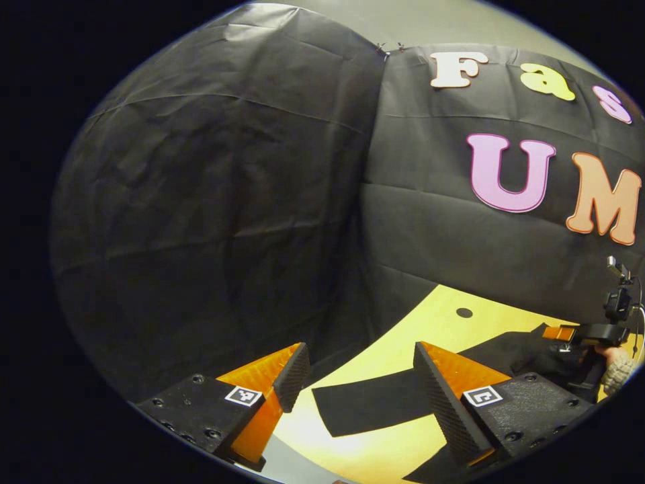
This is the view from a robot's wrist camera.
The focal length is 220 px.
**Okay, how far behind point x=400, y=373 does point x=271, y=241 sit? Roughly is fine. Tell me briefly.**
About 28 cm further away.

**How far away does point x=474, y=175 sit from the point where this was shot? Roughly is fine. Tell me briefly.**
Depth: 56 cm.

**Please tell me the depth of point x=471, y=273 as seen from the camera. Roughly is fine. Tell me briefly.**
I'd estimate 60 cm.

